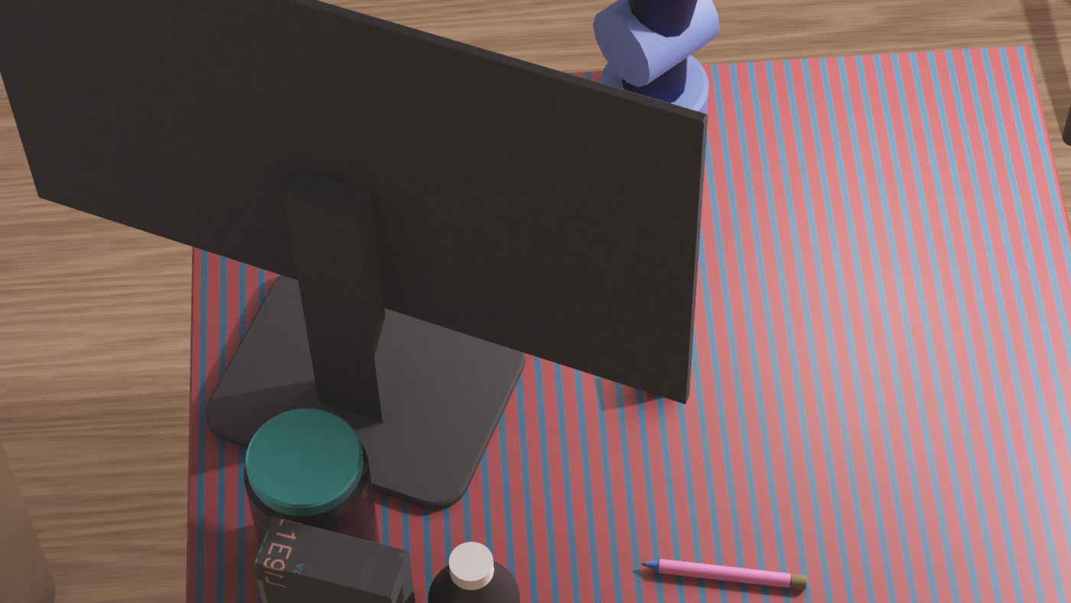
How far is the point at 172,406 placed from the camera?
2983 millimetres

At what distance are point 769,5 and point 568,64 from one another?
29.1cm

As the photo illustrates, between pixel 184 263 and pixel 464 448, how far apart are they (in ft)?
4.185

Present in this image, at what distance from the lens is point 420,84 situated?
5.197 feet

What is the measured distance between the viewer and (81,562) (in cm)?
286.3

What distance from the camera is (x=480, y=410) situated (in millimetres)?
1919

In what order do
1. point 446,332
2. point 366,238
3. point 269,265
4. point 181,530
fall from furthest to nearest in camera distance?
point 181,530 → point 446,332 → point 269,265 → point 366,238

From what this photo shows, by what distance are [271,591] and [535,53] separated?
1.698 metres

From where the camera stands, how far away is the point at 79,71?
1.725 metres

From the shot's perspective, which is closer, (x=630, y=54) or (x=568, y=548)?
(x=568, y=548)

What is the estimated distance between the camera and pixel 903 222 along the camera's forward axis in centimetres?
202.8

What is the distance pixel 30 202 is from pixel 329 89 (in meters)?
1.619

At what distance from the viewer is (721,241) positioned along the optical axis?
202.0cm

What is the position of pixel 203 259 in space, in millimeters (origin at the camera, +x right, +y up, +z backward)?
(-274, 35, -2018)

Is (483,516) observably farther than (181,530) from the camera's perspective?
No

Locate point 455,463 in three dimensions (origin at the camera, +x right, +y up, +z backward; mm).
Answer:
(-62, -125, -1892)

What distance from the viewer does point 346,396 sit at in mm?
1901
